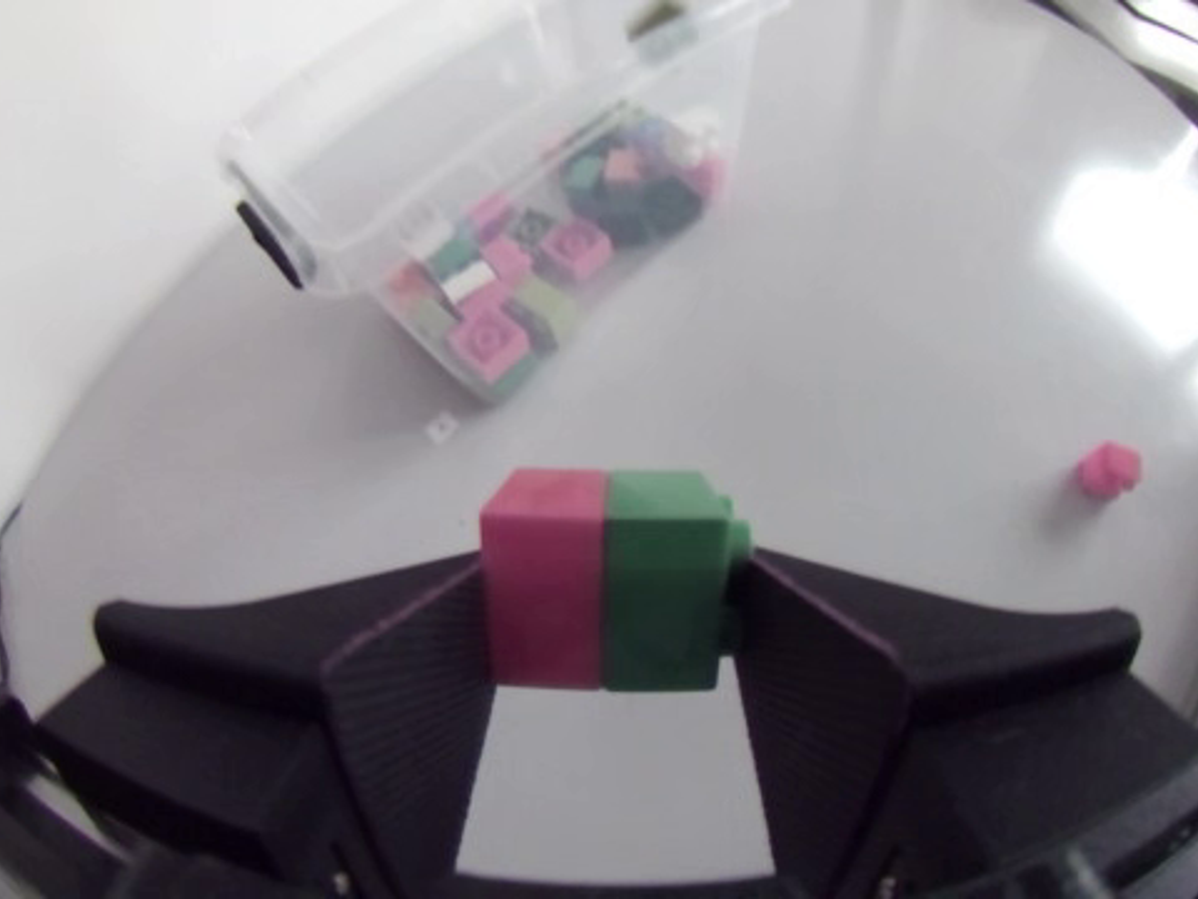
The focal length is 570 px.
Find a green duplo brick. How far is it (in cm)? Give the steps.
Pixel: (675, 533)
Edges: (606, 580), (726, 583)
Apparent size = √((726 − 606)² + (583 − 580)²) = 120 px
Physical size ≈ 1.9 cm
Distance from the camera = focal length × physical size / apparent size = 570 × 1.9 / 120 = 9.0 cm
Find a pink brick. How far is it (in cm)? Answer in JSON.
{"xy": [542, 523], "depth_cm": 8.5}
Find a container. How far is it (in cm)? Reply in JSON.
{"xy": [485, 158], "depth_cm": 18.1}
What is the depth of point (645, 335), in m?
0.342
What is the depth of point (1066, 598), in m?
0.235
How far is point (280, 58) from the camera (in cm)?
40.3
